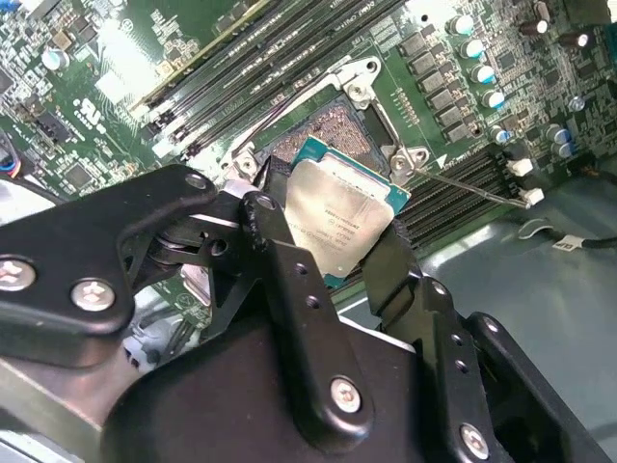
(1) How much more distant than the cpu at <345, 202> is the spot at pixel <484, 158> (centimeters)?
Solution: 6.8
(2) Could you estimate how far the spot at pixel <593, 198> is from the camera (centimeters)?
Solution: 20.4
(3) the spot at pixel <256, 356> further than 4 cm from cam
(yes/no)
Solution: yes
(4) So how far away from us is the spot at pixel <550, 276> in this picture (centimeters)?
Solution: 18.9
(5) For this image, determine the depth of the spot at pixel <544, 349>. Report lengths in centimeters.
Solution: 16.3
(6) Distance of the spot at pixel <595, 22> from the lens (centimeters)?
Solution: 16.8
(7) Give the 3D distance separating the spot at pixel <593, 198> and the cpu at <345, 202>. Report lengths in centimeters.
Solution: 15.3
